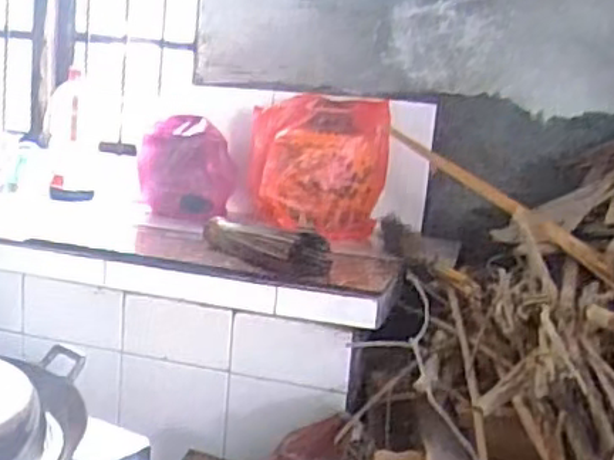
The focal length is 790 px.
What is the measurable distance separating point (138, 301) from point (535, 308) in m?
0.644

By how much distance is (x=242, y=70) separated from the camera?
182.4 cm

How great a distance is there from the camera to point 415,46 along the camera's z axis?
167.4 centimetres

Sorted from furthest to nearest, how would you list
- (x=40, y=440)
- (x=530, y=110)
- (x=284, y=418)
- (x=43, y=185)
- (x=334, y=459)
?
(x=43, y=185), (x=530, y=110), (x=284, y=418), (x=334, y=459), (x=40, y=440)

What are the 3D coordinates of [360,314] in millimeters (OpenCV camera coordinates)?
(80, 128, 1199)

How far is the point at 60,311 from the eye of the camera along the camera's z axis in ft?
4.519

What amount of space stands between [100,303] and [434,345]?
571 millimetres

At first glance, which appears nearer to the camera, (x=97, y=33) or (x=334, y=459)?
(x=334, y=459)

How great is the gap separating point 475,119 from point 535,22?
0.225 metres

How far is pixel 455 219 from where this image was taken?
5.300 feet

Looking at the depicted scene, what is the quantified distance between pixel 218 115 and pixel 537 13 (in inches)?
29.35

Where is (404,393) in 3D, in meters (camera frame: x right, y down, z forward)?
(0.143, 0.242, 1.171)

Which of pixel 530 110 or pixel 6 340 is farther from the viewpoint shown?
pixel 530 110

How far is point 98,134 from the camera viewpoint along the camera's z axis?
184.2 centimetres

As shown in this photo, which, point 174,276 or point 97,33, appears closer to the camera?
point 174,276

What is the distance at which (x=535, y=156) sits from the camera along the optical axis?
5.438 ft

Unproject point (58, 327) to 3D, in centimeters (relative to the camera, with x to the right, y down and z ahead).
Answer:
(-44.1, 17.3, 138.1)

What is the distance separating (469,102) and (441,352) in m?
0.642

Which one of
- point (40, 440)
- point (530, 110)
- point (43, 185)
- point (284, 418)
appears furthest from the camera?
point (43, 185)

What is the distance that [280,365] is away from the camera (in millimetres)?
1279

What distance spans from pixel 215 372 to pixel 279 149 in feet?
1.567

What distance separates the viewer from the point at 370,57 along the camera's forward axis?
1.721 m

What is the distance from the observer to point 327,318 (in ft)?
4.012
